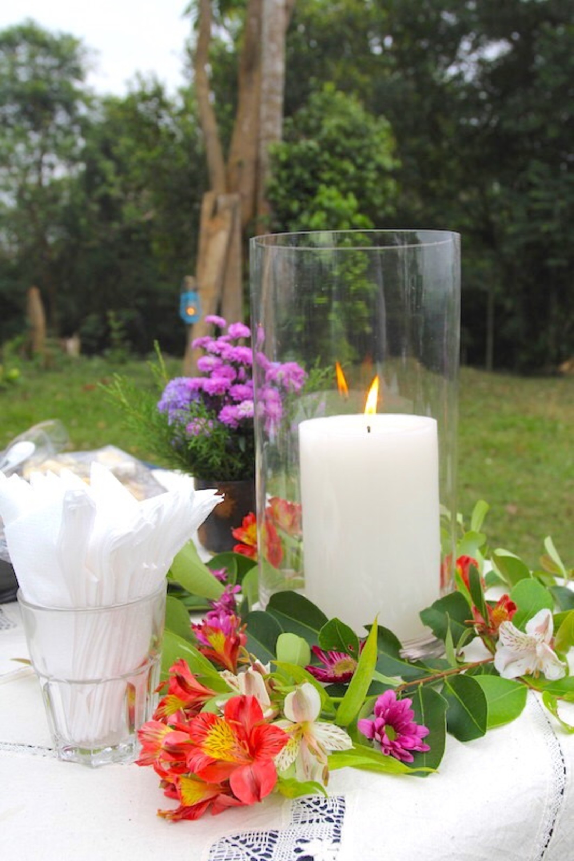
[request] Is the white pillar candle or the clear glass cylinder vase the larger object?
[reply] the clear glass cylinder vase
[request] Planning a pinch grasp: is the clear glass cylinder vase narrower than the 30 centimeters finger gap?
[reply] yes
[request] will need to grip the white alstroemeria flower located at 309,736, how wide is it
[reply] 6 centimeters
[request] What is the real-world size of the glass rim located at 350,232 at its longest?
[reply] 15 centimeters
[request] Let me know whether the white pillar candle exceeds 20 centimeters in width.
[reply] no
